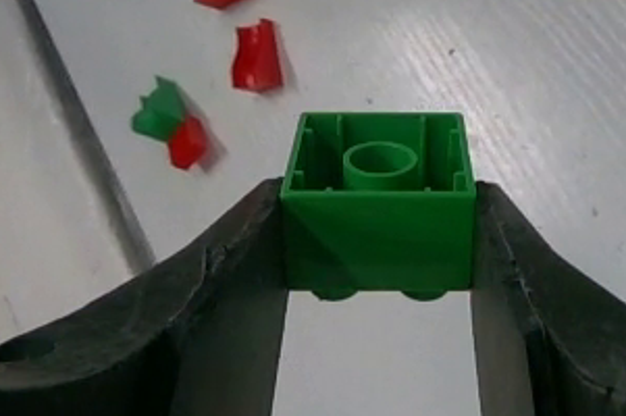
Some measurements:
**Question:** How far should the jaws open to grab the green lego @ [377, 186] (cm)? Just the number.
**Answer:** 3.0

